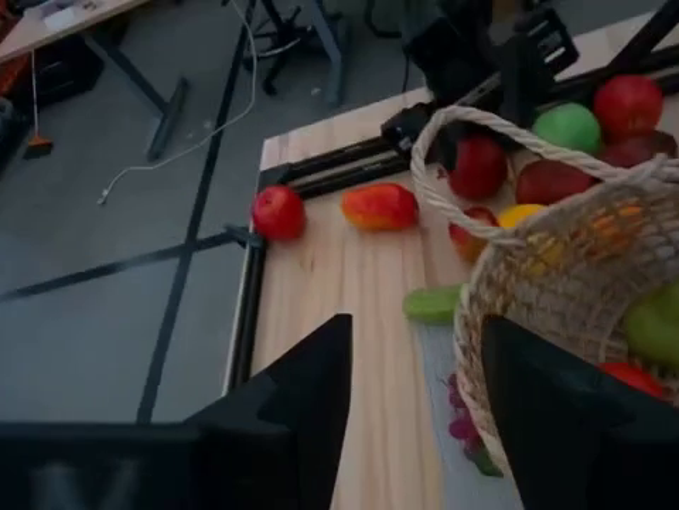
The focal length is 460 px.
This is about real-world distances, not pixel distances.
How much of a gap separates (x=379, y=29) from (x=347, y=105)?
2.020 ft

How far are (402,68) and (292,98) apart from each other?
635mm

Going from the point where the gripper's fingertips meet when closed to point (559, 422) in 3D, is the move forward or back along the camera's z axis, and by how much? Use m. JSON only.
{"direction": "back", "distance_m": 0.040}

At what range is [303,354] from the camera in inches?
3.23

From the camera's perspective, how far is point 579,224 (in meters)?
0.354

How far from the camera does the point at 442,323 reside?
0.539m

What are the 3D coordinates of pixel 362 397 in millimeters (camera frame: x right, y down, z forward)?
(28, 166, 533)

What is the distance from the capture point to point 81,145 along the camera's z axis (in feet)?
10.671

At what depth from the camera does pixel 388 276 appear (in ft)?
2.006

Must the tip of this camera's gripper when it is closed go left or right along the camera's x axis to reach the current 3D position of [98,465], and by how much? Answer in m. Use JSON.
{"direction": "left", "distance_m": 0.039}

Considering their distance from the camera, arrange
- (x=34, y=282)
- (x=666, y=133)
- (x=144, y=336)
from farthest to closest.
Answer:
1. (x=34, y=282)
2. (x=144, y=336)
3. (x=666, y=133)

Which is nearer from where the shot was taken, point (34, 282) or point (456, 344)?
point (456, 344)

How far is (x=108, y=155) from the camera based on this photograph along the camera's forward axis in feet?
9.903

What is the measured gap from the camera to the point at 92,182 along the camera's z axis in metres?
2.912

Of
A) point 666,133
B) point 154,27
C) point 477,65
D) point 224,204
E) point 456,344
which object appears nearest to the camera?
point 456,344

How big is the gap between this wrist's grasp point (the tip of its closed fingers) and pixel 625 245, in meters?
0.356

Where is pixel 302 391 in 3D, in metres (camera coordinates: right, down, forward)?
(-0.005, 0.020, 0.068)

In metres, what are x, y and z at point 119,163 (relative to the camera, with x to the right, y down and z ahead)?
(-1.322, -0.552, 2.903)

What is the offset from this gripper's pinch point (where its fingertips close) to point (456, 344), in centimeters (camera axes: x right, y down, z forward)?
(6.5, 4.6, 22.0)

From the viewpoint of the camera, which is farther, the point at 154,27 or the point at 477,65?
the point at 154,27

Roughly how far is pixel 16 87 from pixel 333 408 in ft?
14.648

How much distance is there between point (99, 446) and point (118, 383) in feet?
6.924

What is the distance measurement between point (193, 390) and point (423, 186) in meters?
1.596

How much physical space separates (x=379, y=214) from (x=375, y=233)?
0.041 meters

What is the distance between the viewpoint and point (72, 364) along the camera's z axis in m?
2.074

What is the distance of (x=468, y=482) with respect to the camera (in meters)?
0.436

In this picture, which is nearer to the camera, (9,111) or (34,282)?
(34,282)
